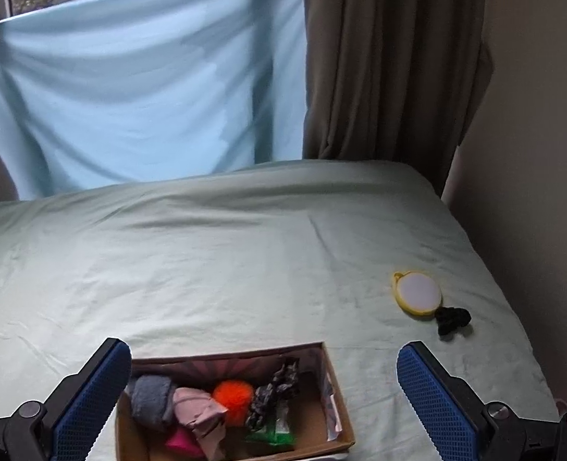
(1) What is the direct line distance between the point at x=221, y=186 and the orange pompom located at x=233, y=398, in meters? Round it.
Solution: 0.57 meters
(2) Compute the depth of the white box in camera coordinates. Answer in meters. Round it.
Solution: I don't see the white box anywhere in the frame.
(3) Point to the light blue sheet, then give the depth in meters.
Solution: x=130, y=88, 0.87 meters
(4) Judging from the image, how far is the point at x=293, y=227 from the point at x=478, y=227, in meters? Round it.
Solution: 0.60 meters
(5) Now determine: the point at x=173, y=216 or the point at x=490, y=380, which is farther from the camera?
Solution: the point at x=173, y=216
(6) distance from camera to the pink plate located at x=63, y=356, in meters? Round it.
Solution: I can't see the pink plate here.
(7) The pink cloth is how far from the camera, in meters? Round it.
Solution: 0.37 meters
